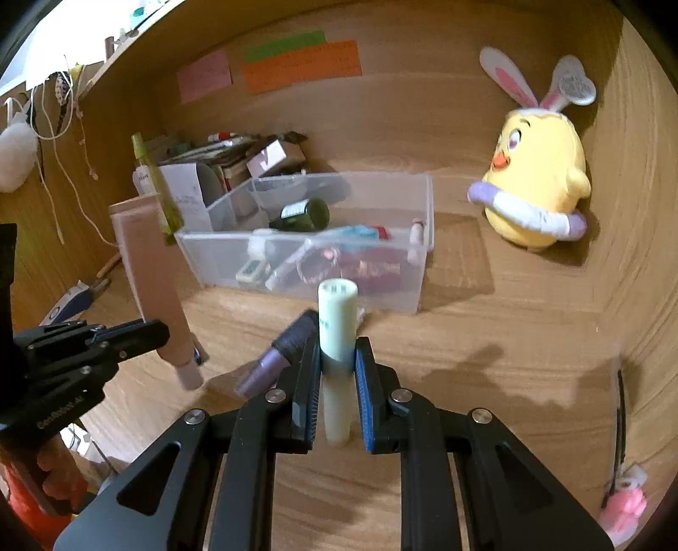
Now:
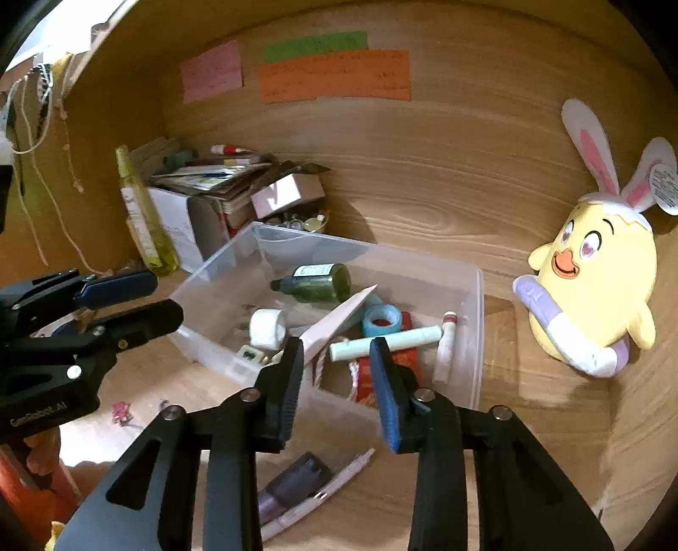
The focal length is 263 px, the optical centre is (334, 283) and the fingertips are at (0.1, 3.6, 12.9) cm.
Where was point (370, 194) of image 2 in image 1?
[341, 153]
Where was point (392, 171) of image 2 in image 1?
[355, 130]
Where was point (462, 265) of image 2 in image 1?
[416, 176]
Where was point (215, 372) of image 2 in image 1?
[222, 287]
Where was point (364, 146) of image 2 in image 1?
[331, 115]
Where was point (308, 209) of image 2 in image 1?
[293, 170]
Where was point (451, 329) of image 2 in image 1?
[419, 229]
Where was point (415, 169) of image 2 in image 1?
[373, 126]
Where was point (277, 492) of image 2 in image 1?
[282, 346]
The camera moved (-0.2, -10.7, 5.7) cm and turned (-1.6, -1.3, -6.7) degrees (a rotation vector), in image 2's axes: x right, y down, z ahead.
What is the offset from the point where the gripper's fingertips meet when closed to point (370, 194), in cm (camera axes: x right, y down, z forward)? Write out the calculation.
Same point in image 1: (341, 153)
Lens distortion: too large to triangulate
Depth: about 33.7 cm
Right of the camera: about 4.8 cm
Down from the camera: about -11.9 cm
Offset = (right, down, depth) - fingertips = (4.8, -11.9, 33.7) - (0.1, 3.6, 12.9) = (4.7, -15.5, 20.8) cm
Between the fingers? no
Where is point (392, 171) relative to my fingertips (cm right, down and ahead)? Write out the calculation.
Same point in image 1: (355, 130)
Lens distortion: too large to triangulate
Depth: about 30.3 cm
Right of the camera: about 7.3 cm
Down from the camera: about -14.1 cm
Offset = (right, down, depth) - fingertips = (7.3, -14.1, 30.3) - (0.1, 3.6, 12.9) = (7.2, -17.7, 17.4) cm
Between the fingers? no
